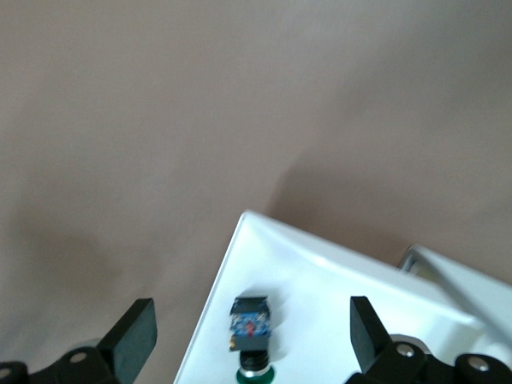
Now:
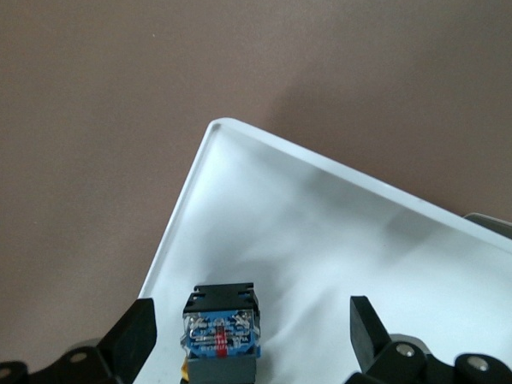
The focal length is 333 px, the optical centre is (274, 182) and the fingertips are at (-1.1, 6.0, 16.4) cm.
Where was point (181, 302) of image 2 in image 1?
[228, 305]
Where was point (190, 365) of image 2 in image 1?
[234, 340]
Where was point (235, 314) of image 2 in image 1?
[257, 314]
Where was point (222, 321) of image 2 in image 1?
[250, 318]
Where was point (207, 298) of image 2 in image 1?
[242, 306]
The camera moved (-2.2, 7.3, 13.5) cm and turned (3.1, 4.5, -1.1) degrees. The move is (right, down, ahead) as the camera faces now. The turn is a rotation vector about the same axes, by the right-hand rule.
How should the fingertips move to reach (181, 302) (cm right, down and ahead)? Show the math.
Same point in image 1: (228, 305)
Lens distortion: small
Without the rotation = (228, 305) rotated by (-3.1, -4.5, 1.1) degrees = (197, 327)
Disparity in y = 327 - 302 = 25 px
Pixels from centre = 327 - 182 = 145 px
Depth = (focal length * move down - pixels from centre * move ahead) / disparity = (333 * 7.3 - 145 * 13.5) / 25 = (2430.9 - 1957.5) / 25 = 473.4 / 25 = 18.9 cm
Right of the camera = (x - centre x) * depth / focal length = (181 - 274) * 18.9 / 333 = -5.3 cm
Down from the camera = (y - centre y) * depth / focal length = (302 - 182) * 18.9 / 333 = 6.8 cm
Offset = (right, down, depth) - fingertips = (-5.3, 6.8, 18.9) - (-1.1, 6.0, 16.4) = (-4.2, 0.8, 2.5) cm
Is that point where the fingertips would close? no
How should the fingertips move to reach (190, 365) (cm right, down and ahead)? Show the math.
Same point in image 1: (234, 340)
Lens distortion: small, but the parallax is too slight for a reliable depth
Estimated depth ~ 15.5 cm
Right of the camera = (x - centre x) * depth / focal length = (190 - 274) * 15.5 / 333 = -3.9 cm
Down from the camera = (y - centre y) * depth / focal length = (365 - 182) * 15.5 / 333 = 8.5 cm
Offset = (right, down, depth) - fingertips = (-3.9, 8.5, 15.5) - (-1.1, 6.0, 16.4) = (-2.8, 2.5, -0.9) cm
Is that point where the fingertips would close? no
